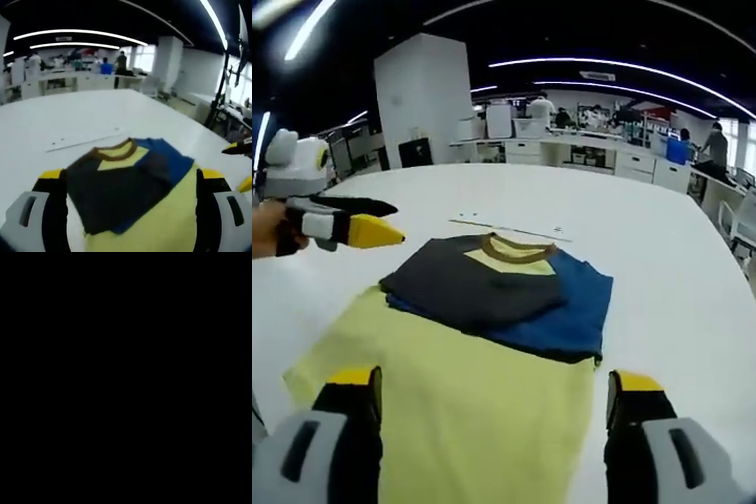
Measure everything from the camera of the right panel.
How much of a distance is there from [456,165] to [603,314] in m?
1.09

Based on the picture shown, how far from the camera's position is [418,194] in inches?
28.60

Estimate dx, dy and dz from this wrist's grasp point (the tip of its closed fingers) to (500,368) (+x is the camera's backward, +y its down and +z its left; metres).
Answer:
(-0.083, 0.055, 0.006)

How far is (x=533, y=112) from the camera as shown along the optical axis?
3.70 m

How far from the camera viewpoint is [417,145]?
2369mm

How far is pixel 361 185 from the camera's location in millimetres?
1112

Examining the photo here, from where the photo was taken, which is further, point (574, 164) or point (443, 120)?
point (574, 164)

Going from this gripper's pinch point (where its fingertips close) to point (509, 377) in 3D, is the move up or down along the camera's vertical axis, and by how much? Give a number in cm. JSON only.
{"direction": "down", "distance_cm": 6.1}

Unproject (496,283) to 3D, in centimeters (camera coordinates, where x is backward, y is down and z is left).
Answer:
(-31.1, 4.5, 0.9)

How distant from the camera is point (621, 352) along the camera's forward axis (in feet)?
0.68

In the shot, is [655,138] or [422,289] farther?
[655,138]

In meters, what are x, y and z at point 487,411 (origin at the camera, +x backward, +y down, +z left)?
(-0.167, 0.147, 0.013)

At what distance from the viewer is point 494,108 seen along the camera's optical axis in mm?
2061

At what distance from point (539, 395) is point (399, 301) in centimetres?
22.8

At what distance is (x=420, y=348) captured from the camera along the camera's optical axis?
227 millimetres

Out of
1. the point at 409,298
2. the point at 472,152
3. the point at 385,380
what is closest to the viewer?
the point at 385,380

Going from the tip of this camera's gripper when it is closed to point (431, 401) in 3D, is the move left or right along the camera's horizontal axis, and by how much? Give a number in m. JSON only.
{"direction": "left", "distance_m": 0.072}

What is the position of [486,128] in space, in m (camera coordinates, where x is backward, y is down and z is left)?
(-2.301, -1.449, 0.179)

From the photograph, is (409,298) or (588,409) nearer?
(588,409)

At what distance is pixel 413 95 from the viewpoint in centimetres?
216.8

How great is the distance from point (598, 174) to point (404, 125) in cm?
271.6

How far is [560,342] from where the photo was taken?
219mm

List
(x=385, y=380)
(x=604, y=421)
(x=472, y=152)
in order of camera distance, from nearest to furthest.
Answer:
1. (x=604, y=421)
2. (x=385, y=380)
3. (x=472, y=152)

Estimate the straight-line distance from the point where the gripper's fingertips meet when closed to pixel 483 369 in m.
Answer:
0.10

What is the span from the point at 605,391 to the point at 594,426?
0.132 feet

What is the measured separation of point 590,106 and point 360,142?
6028mm

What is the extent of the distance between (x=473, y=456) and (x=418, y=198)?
2.367ft
